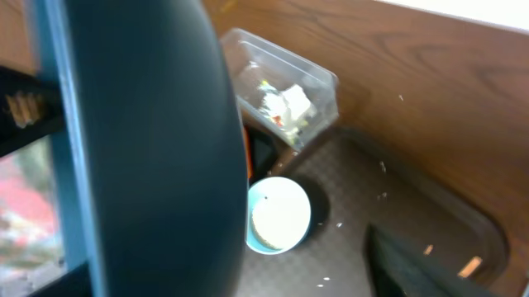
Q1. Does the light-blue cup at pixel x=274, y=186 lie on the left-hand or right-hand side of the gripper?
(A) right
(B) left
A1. (A)

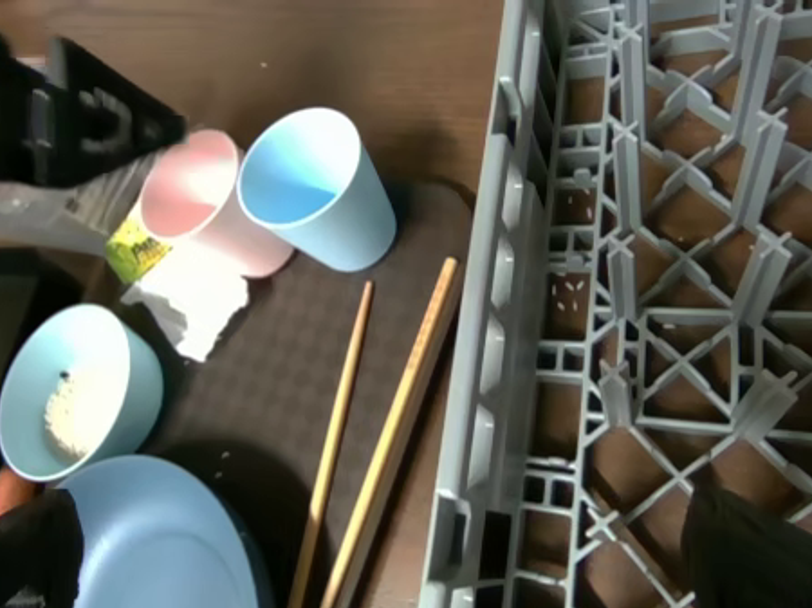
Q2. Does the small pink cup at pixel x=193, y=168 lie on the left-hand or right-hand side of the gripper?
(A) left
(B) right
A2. (A)

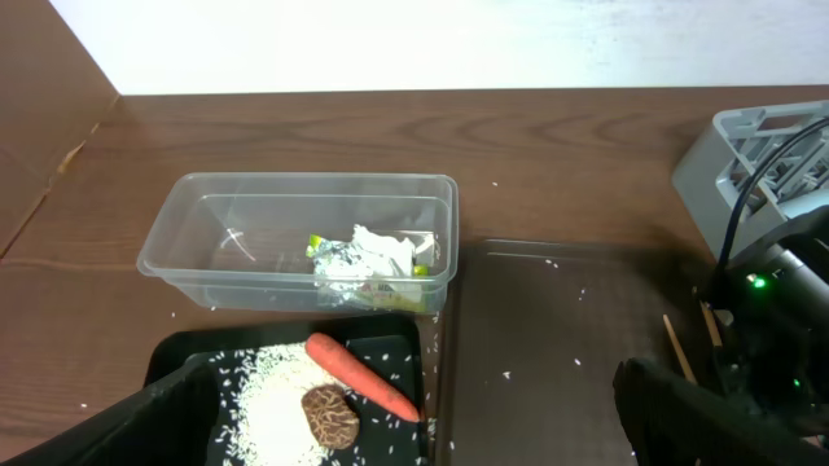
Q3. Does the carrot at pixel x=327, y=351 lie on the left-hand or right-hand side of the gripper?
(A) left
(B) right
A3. (A)

